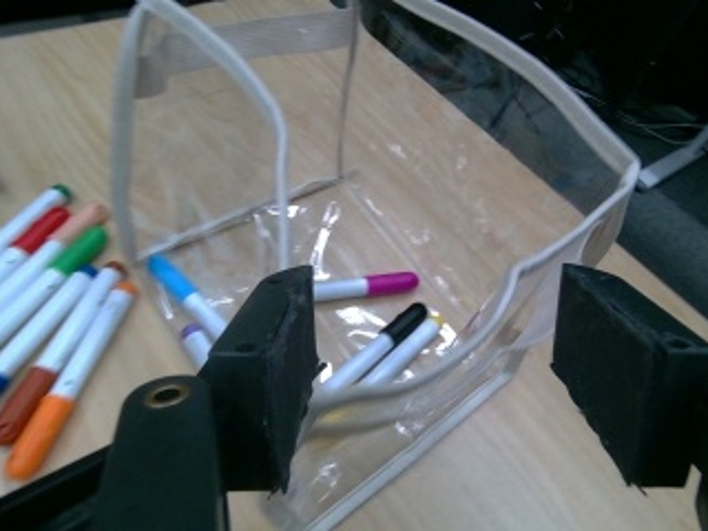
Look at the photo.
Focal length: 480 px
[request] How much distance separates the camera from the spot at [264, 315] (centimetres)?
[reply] 8.1 centimetres
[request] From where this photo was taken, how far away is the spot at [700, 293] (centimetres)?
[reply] 133.1 centimetres
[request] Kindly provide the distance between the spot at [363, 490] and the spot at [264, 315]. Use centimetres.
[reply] 26.6 centimetres
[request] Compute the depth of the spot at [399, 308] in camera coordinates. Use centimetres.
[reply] 39.4 centimetres
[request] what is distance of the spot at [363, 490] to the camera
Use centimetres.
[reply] 30.9 centimetres
